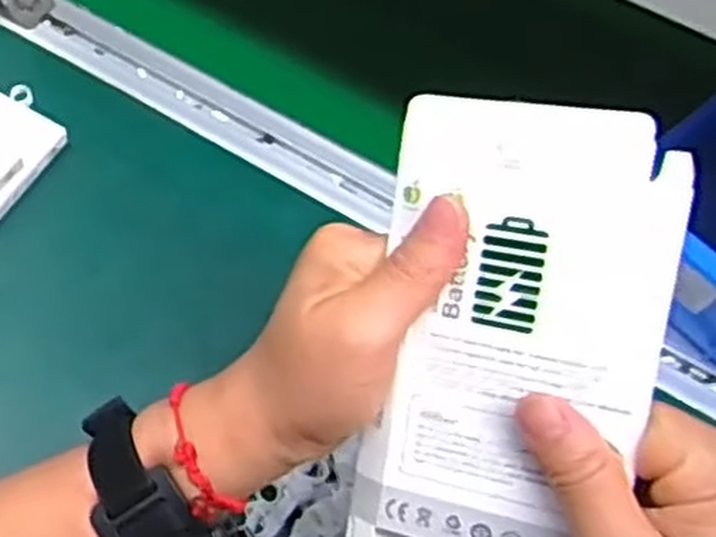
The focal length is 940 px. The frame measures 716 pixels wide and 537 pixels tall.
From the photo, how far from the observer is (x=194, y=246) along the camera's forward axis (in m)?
0.510

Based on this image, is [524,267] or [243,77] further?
[243,77]

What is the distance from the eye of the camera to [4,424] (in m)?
0.452

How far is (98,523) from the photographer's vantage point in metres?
0.344

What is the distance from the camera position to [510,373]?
1.087ft

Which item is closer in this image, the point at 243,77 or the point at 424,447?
the point at 424,447

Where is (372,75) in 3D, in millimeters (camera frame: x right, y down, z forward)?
(8, -162, 809)

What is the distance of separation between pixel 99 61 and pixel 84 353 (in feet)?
0.647

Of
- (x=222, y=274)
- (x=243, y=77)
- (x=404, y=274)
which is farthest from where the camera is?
(x=243, y=77)

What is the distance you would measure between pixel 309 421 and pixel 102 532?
92 mm

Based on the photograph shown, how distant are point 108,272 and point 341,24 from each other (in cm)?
40.3

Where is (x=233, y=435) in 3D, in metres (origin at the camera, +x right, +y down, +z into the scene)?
(-0.046, 0.061, 0.344)

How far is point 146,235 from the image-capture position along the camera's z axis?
1.673 feet

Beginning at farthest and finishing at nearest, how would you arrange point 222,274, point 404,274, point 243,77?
point 243,77 → point 222,274 → point 404,274

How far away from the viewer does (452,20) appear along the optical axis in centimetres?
73.2

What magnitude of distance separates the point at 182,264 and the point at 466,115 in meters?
0.222

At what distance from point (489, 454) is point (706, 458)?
0.063m

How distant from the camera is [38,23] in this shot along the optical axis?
1.859 feet

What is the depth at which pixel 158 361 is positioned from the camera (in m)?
0.476

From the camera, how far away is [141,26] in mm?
620

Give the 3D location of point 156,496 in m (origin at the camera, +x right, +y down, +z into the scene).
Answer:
(-0.075, 0.085, 0.344)

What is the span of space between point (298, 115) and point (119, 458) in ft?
1.036
